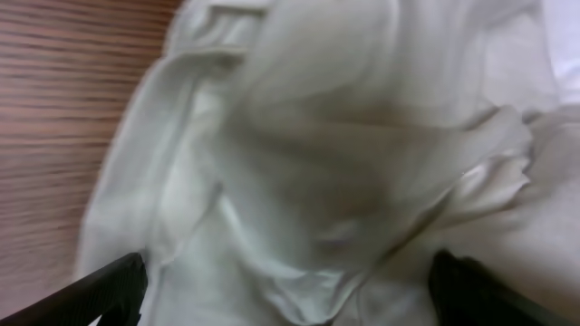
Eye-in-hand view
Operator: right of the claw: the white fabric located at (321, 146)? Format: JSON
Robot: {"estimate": true}
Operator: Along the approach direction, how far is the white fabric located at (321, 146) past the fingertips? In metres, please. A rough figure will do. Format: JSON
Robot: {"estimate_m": 0.03}
